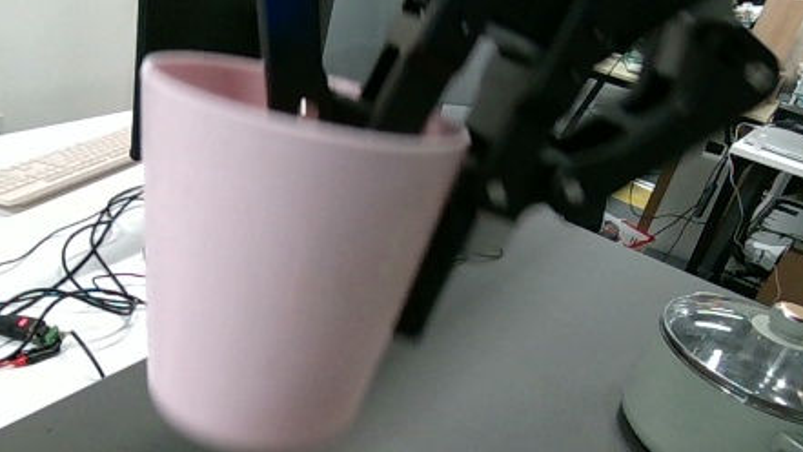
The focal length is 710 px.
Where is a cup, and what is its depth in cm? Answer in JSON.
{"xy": [283, 246], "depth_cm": 16.6}
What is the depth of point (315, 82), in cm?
18.8
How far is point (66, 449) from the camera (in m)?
0.695
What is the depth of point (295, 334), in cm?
17.9
